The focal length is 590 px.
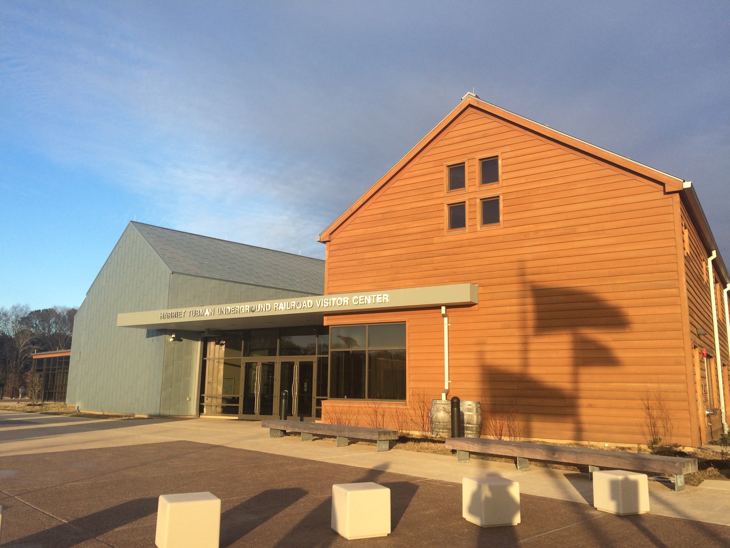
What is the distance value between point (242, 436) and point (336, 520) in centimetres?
1093

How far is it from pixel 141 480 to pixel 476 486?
18.6 feet

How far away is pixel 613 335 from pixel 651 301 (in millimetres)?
1135

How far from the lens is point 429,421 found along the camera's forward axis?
15656mm

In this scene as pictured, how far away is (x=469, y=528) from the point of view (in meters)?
6.84

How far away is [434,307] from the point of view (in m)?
16.4

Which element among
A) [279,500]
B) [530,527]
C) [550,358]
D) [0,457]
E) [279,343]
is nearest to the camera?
[530,527]

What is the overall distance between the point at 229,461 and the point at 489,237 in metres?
8.74

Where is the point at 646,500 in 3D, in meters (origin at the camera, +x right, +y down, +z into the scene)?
(3.60, 2.90, 7.60)

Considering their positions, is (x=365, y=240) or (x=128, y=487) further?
(x=365, y=240)

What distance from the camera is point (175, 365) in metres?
25.3

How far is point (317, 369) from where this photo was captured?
21234 millimetres

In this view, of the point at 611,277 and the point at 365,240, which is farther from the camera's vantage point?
the point at 365,240

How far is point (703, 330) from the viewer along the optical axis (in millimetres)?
15828

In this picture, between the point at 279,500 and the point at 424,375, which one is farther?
the point at 424,375

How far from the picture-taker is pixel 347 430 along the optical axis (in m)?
14.0

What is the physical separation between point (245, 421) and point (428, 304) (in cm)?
1041

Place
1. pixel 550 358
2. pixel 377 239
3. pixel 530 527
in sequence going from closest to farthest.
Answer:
1. pixel 530 527
2. pixel 550 358
3. pixel 377 239

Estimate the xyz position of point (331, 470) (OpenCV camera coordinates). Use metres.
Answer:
(-0.61, 3.56, 10.75)

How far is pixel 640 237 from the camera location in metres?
13.9

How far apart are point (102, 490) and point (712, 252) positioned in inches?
731

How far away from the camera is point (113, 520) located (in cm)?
693

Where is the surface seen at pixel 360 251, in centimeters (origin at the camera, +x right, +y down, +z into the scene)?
(-15, -70, 1844)
